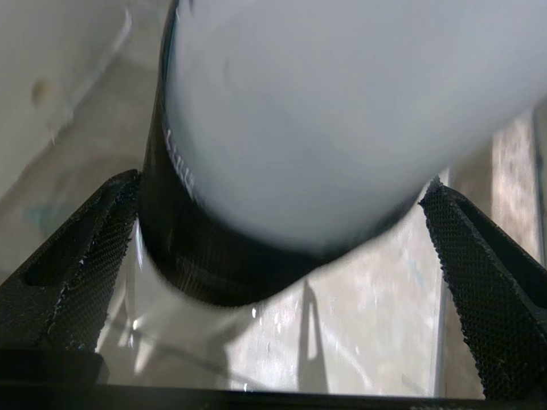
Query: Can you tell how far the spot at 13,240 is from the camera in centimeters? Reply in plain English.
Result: The spot at 13,240 has a depth from the camera of 20.0cm.
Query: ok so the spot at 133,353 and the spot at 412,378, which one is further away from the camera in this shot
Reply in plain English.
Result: From the camera's viewpoint, the farther of the spot at 133,353 and the spot at 412,378 is the spot at 412,378.
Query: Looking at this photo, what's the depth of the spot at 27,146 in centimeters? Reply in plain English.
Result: The camera sees the spot at 27,146 at a depth of 22.1cm.
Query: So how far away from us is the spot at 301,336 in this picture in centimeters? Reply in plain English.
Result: From the lens, the spot at 301,336 is about 23.7cm away.
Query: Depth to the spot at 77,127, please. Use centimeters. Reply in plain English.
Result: In camera coordinates, the spot at 77,127 has a depth of 24.4cm.
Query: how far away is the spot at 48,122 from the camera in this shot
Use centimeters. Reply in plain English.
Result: The spot at 48,122 sits 23.2cm from the camera.
